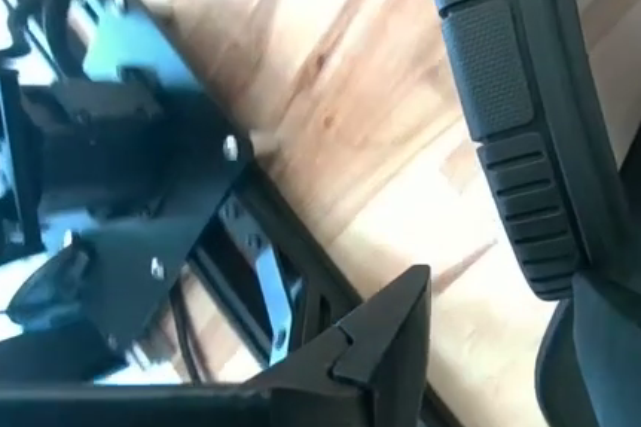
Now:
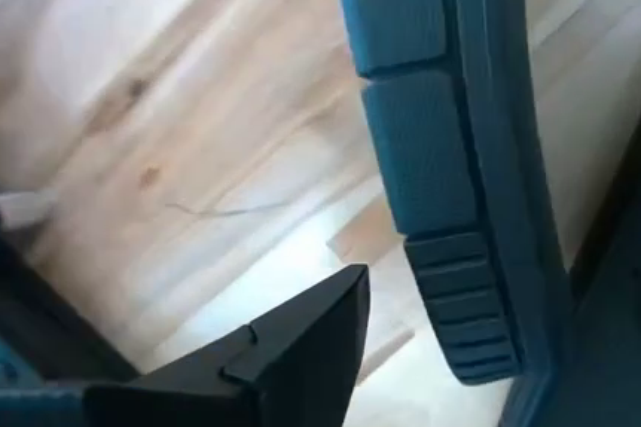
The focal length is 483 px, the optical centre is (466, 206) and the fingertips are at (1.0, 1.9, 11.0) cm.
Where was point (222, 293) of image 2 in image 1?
[370, 203]
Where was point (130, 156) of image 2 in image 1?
[317, 108]
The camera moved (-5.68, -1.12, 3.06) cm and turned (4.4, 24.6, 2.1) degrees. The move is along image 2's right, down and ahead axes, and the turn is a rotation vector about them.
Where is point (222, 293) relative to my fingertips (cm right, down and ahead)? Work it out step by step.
Match in image 1: (370, 203)
Lens distortion: small
With the camera's turn undone = (370, 203) rotated by (-4.4, -24.6, -2.1) degrees = (117, 253)
Shift in x = 117 - 222 = -105 px
Pixels from centre = 117 - 466 = -349 px
Depth = (focal length * move right - pixels from centre * move ahead) / shift = (483 * (-5.68) - (-349) * 3.06) / (-105) = (-2743.44 - (-1067.94)) / (-105) = -1675.5 / (-105) = 16.0 cm
Right of the camera = (x - centre x) * depth / focal length = (222 - 466) * 16.0 / 483 = -8.1 cm
Down from the camera = (y - centre y) * depth / focal length = (293 - 206) * 16.0 / 483 = 2.9 cm
Offset = (right, down, depth) - fingertips = (-8.1, 2.9, 16.0) - (1.0, 1.9, 11.0) = (-9.1, 1.0, 5.0) cm
Would closing now pinch that exact spot? no
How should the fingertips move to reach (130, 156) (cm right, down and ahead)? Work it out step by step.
Match in image 1: (317, 108)
Lens distortion: small
With the camera's turn undone = (317, 108) rotated by (-4.4, -24.6, -2.1) degrees = (36, 136)
Shift in x = 36 - 130 = -94 px
Pixels from centre = 36 - 466 = -430 px
Depth = (focal length * move right - pixels from centre * move ahead) / shift = (483 * (-5.68) - (-430) * 3.06) / (-94) = (-2743.44 - (-1315.8)) / (-94) = -1427.64 / (-94) = 15.2 cm
Right of the camera ~ -10.8 cm
Down from the camera ~ -1.6 cm
Offset = (right, down, depth) - fingertips = (-10.8, -1.6, 15.2) - (1.0, 1.9, 11.0) = (-11.8, -3.5, 4.2) cm
Would closing now pinch that exact spot? no
